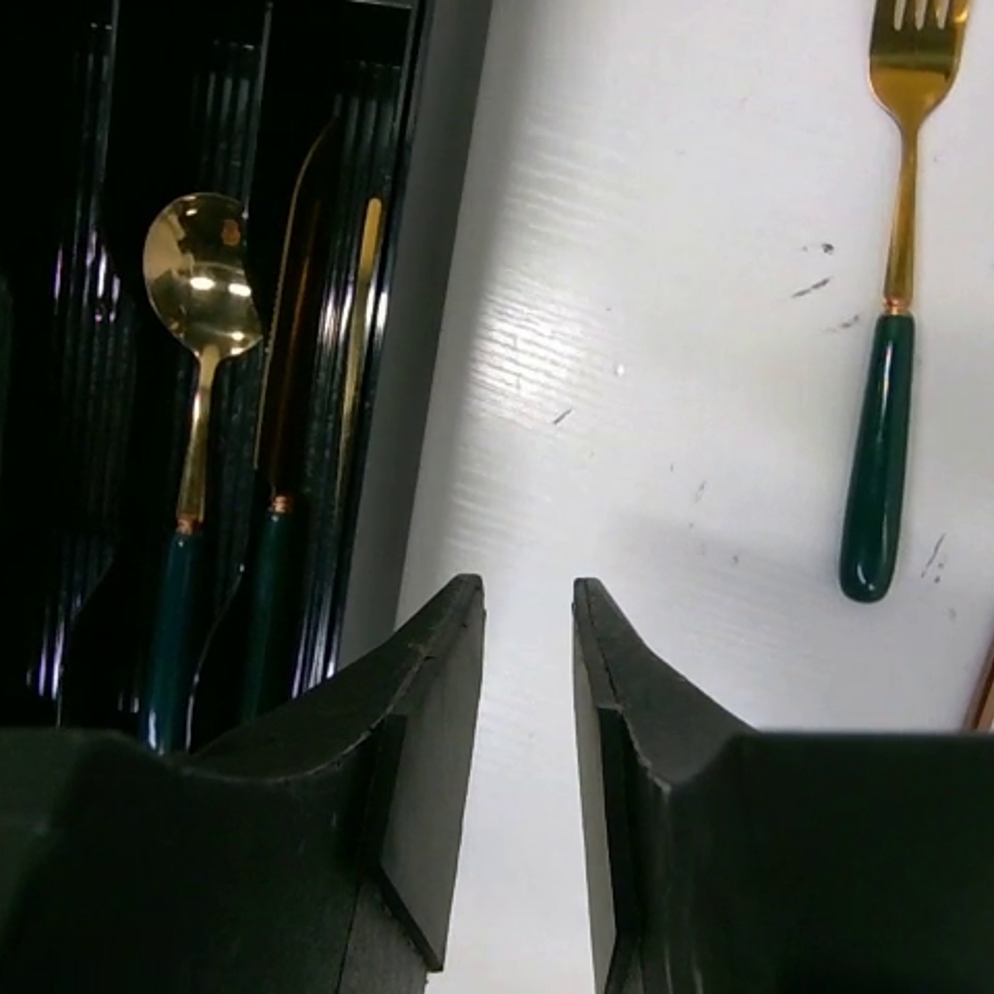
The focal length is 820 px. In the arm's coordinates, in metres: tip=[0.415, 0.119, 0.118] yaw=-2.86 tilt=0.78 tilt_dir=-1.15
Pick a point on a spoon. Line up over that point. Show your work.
Spoon: pixel (199, 295)
Going straight down, the gripper lands at: (586, 520)
Offset right in the image: about -0.104 m
Offset up in the image: about 0.065 m
Image right, in the arm's axes = (cos(yaw), sin(yaw)) = (cos(-2.86), sin(-2.86)) = (-0.961, -0.278)
Image up, in the arm's axes = (-sin(yaw), cos(yaw)) = (0.278, -0.961)
Move = offset right * image right + offset up * image up = -0.104 * (-0.961, -0.278) + 0.065 * (0.278, -0.961) = (0.118, -0.034) m
Target = tip + move = (0.415, 0.119) + (0.118, -0.034) = (0.533, 0.085) m
Length of the move = sqrt(0.118^2 + (-0.034)^2) = 0.123 m
Lined up already (within 0.02 m)? 0.123 >= 0.02, so no
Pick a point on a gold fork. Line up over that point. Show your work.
Gold fork: pixel (918, 32)
Going straight down, the gripper lands at: (586, 520)
Offset right in the image: about 0.090 m
Offset up in the image: about 0.134 m
Image right, in the arm's axes = (cos(yaw), sin(yaw)) = (cos(-2.86), sin(-2.86)) = (-0.961, -0.278)
Image up, in the arm's axes = (-sin(yaw), cos(yaw)) = (0.278, -0.961)
Move = offset right * image right + offset up * image up = 0.090 * (-0.961, -0.278) + 0.134 * (0.278, -0.961) = (-0.049, -0.154) m
Target = tip + move = (0.415, 0.119) + (-0.049, -0.154) = (0.366, -0.035) m
Length of the move = sqrt((-0.049)^2 + (-0.154)^2) = 0.162 m
Lined up already (within 0.02 m)? 0.162 >= 0.02, so no
